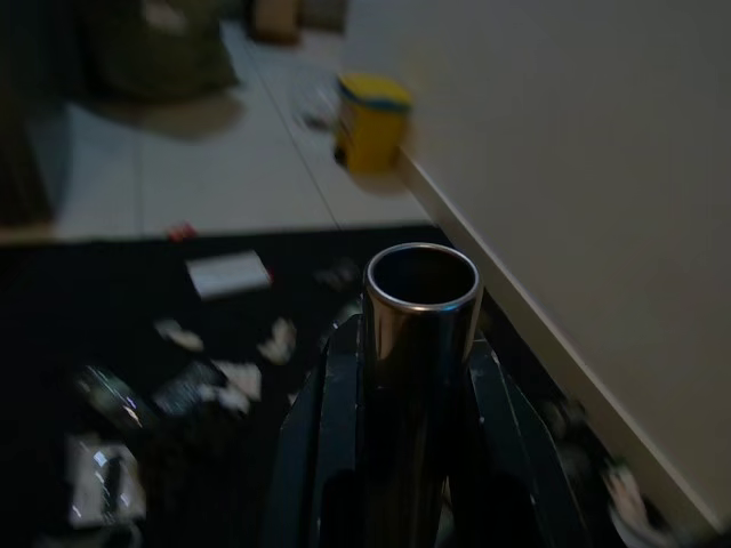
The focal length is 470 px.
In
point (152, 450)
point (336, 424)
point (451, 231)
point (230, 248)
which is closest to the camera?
point (336, 424)

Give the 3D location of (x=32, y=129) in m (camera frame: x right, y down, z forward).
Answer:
(-0.629, -0.268, 0.863)

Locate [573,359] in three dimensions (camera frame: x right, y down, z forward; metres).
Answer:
(0.395, 0.166, 0.884)

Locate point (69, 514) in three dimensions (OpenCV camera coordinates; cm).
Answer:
(-37.6, 30.4, 58.0)

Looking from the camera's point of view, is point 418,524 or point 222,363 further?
point 222,363

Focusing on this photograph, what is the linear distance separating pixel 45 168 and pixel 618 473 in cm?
119.4

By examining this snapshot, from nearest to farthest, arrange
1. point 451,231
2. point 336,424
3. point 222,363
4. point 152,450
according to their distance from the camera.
point 336,424 < point 152,450 < point 222,363 < point 451,231

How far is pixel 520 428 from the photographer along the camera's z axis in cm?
6.9

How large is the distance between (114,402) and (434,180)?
0.929m

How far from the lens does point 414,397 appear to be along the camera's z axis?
0.074 m

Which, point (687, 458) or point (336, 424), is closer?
point (336, 424)

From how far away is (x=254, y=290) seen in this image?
0.935 meters

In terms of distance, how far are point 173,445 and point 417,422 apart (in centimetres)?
66.7

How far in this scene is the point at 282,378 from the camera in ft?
2.619

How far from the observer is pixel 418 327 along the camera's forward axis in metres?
0.069

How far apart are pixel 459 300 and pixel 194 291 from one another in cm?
90.2

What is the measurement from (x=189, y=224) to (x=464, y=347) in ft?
3.510

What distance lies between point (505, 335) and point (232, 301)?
1.875ft

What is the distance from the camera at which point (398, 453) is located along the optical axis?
79mm

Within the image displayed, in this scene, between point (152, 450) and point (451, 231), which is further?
point (451, 231)

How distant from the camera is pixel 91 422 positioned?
67.2cm

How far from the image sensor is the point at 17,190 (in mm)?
885

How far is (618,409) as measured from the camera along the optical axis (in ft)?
2.650
